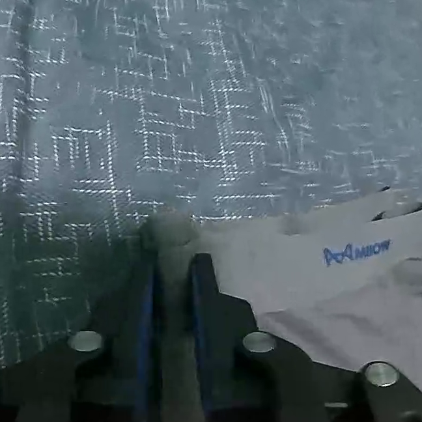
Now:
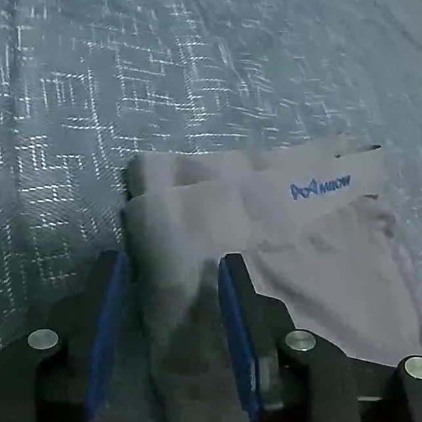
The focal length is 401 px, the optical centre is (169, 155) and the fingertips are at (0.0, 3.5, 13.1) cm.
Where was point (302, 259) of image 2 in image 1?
[330, 322]
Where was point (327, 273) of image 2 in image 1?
[356, 336]
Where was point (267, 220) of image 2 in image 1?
[296, 286]
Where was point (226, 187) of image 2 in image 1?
[253, 251]
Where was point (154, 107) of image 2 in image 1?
[180, 166]
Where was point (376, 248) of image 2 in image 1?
[411, 313]
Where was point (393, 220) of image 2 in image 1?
out of view
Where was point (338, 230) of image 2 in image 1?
[373, 296]
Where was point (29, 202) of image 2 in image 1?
[32, 275]
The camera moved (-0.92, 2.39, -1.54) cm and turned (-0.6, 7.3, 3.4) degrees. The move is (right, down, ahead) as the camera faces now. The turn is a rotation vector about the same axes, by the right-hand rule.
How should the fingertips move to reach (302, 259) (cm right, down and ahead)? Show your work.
In image 1: (330, 322)
Lens distortion: too large to triangulate
Depth by eye ≈ 16.9 cm
Right of the camera ≈ 6.0 cm
Down from the camera ≈ 4.7 cm
Offset = (right, down, depth) - fingertips = (6.0, 4.7, 16.9) - (0.0, 3.5, 13.1) = (6.0, 1.2, 3.8) cm
Is that point where the fingertips would close? no
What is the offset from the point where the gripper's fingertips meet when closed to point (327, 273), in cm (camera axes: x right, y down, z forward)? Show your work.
In image 1: (356, 336)
Lens distortion: too large to triangulate
Depth by eye ≈ 17.5 cm
Right of the camera ≈ 7.5 cm
Down from the camera ≈ 5.6 cm
Offset = (right, down, depth) - fingertips = (7.5, 5.6, 17.5) - (0.0, 3.5, 13.1) = (7.5, 2.1, 4.4) cm
Is that point where the fingertips would close? no
